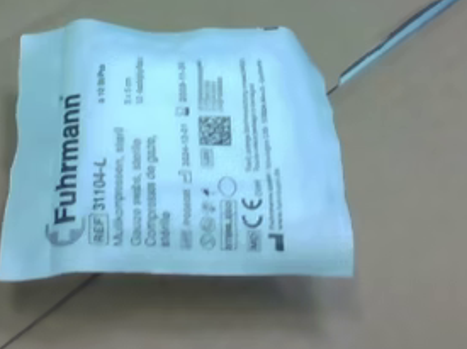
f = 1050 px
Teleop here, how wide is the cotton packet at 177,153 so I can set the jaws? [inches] 3.3 inches
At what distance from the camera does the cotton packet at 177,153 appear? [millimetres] 265 millimetres
